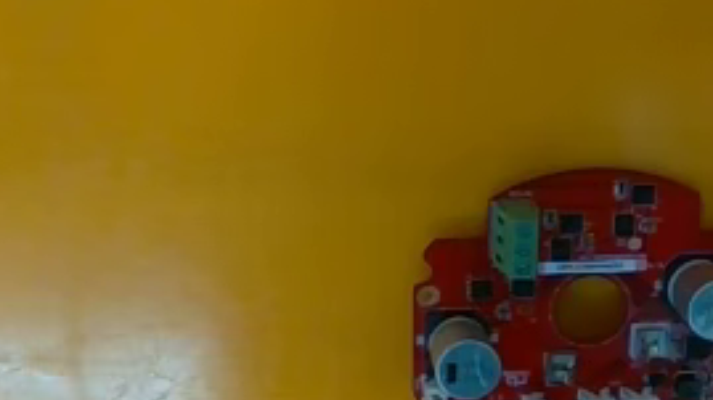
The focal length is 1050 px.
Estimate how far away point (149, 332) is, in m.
0.277
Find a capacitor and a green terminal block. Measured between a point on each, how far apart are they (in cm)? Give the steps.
Capacitor: pixel (709, 300), depth ≈ 25.0 cm
Green terminal block: pixel (515, 231), depth ≈ 25.3 cm
Offset across the image ≈ 4.9 cm
Depth offset = 25.3 - 25.0 = 0.3 cm
Total distance = √(offset across the image² + depth offset²) = √(4.9² + 0.3²) = 4.9 cm
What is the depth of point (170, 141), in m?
0.256
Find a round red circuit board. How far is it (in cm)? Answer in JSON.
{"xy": [571, 337], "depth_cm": 27.2}
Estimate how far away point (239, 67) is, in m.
0.249
